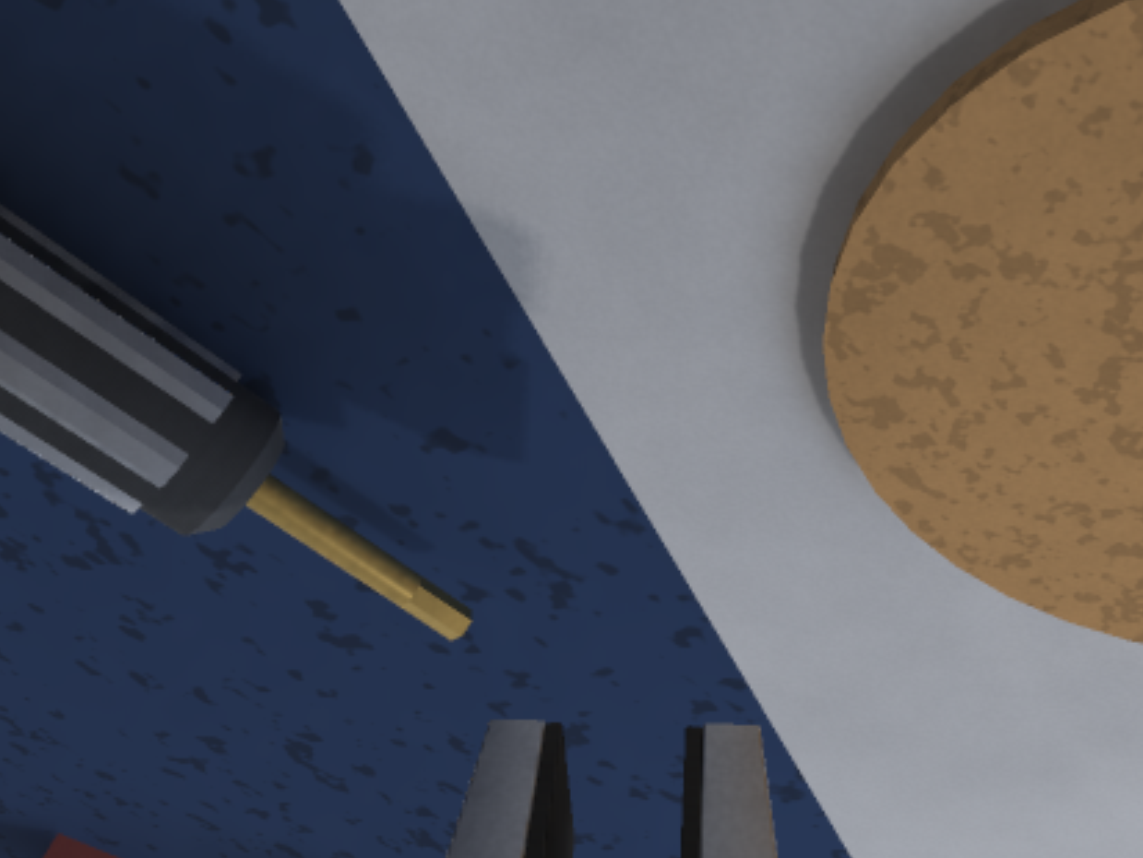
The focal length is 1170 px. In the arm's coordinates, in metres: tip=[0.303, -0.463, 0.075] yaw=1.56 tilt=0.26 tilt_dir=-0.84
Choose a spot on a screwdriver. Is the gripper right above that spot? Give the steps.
Screwdriver: at (51, 347)
Spot straight below the gripper: (709, 485)
Error right in the image ≈ -0.077 m
Error up in the image ≈ 0.023 m
Image right, in the arm's axes = (cos(yaw), sin(yaw)) = (cos(1.56), sin(1.56)) = (0.011, 1.000)
Image up, in the arm's axes = (-sin(yaw), cos(yaw)) = (-1.000, 0.011)
Move = error right × image right + error up × image up = -0.077 × (0.011, 1.000) + 0.023 × (-1.000, 0.011) = (-0.024, -0.077) m
New position = tip + move = (0.303, -0.463) + (-0.024, -0.077) = (0.279, -0.540) m
Length of the move = √((-0.024)² + (-0.077)²) = 0.081 m
Lined up (within 0.02 m)? 0.081 ≥ 0.02, so no
